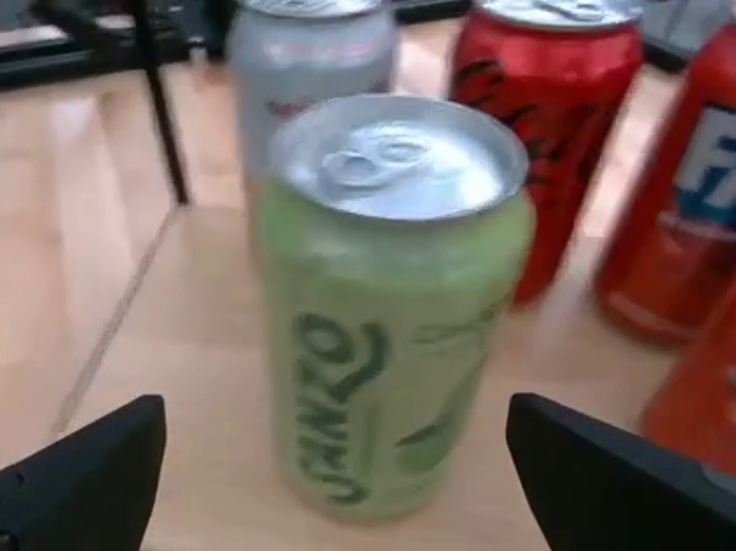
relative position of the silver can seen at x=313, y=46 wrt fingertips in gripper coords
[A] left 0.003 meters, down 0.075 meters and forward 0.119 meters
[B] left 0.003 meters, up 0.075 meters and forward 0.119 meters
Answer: [B]
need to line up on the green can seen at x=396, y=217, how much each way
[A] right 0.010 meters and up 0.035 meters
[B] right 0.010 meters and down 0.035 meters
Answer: [A]
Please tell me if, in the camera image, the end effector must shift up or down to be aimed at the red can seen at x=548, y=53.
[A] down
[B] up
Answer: [B]
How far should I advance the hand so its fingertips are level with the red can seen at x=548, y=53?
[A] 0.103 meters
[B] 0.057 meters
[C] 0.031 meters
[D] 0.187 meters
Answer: [A]
